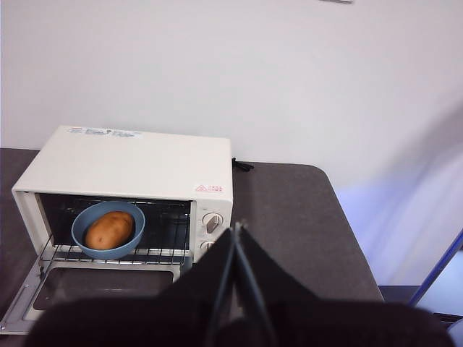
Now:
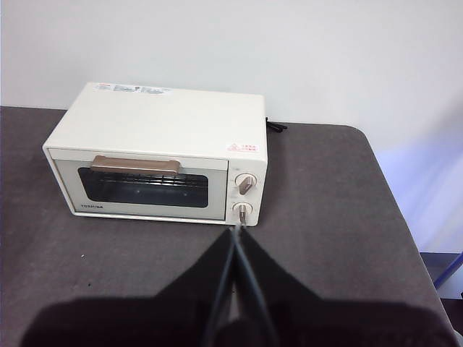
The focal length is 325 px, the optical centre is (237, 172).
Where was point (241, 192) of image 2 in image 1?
[209, 231]
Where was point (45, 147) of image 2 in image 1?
[15, 190]
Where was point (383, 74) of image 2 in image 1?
[338, 119]
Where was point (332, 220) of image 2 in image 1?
[296, 255]
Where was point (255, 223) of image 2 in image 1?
hidden
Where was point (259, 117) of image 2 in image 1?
[225, 159]
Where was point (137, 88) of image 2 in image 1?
[108, 131]
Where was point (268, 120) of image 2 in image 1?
[235, 160]
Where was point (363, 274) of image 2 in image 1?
hidden
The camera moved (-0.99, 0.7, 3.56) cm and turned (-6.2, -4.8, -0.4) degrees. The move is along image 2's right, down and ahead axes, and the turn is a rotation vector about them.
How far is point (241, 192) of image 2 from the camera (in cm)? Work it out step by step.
Same point in image 1: (209, 231)
Lens distortion: small
Corrected for the turn = (209, 231) rotated by (6.2, 4.8, 0.4) degrees = (236, 195)
Parallax in x = 236 - 241 = -5 px, too small to triangulate
Depth ~ 55.7 cm
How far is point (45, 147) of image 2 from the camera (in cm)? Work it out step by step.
Same point in image 1: (15, 190)
Lens distortion: small
Corrected for the turn = (15, 190) rotated by (6.2, 4.8, 0.4) degrees = (53, 153)
Parallax in x = 53 - 45 = 8 px, too small to triangulate
Depth ~ 51.3 cm
